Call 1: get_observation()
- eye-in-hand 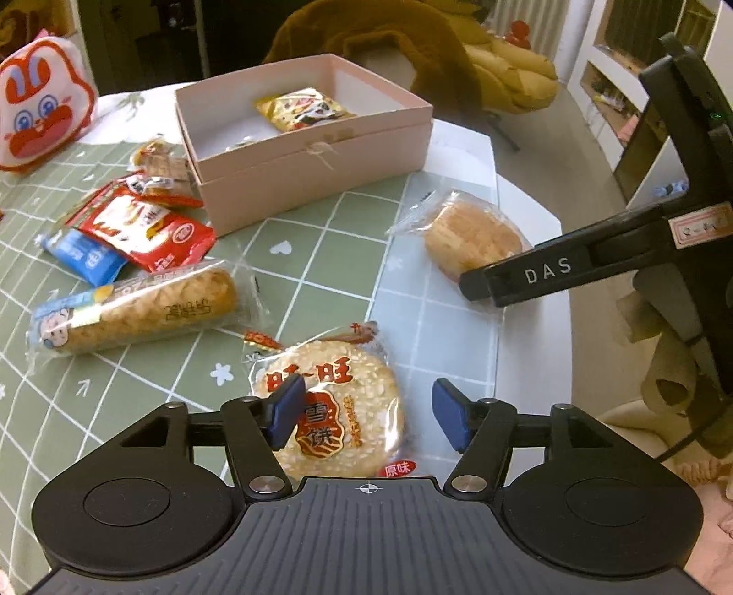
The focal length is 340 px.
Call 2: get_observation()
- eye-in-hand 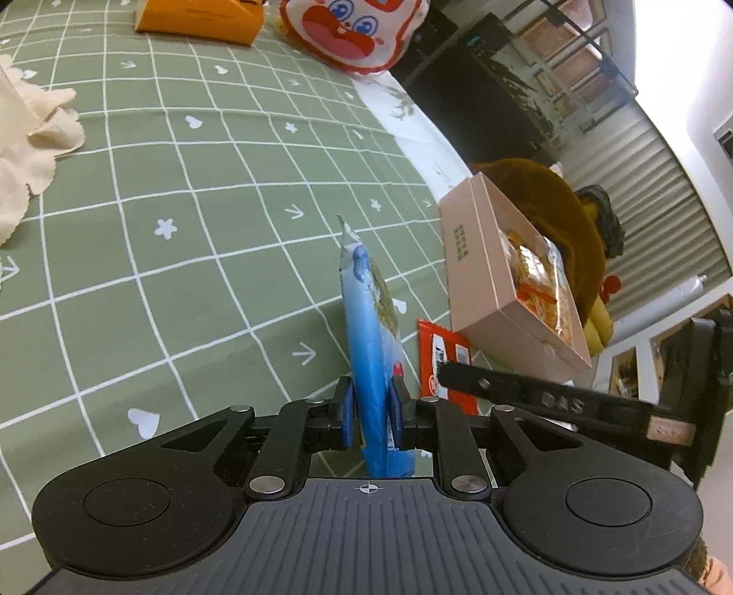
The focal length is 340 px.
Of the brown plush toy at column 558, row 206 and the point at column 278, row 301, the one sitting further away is the brown plush toy at column 558, row 206.
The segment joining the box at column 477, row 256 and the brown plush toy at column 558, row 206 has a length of 0.609 metres.
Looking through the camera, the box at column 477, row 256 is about 0.313 metres away.
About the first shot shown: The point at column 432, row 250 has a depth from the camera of 0.223 metres.
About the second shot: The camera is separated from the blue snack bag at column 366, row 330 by 0.135 metres.
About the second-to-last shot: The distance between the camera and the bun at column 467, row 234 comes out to 0.212 metres.
